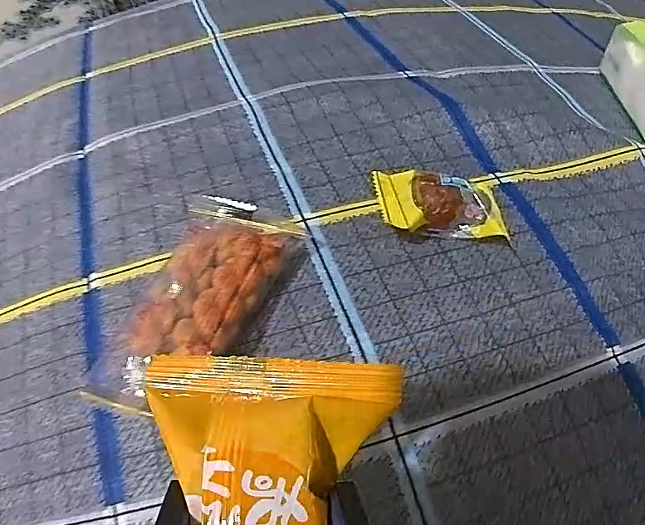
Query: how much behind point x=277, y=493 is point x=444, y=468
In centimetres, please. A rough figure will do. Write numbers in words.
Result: Seven centimetres
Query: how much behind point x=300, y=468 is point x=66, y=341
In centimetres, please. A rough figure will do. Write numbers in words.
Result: Ten centimetres
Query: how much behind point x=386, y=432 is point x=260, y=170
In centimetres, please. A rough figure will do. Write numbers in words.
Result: Nine centimetres
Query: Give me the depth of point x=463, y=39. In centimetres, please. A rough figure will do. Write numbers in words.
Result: Thirty-six centimetres
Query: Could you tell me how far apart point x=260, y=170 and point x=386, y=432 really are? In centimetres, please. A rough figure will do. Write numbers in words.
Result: Fifteen centimetres
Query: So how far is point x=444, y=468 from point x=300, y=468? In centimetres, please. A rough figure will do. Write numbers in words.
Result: Eight centimetres
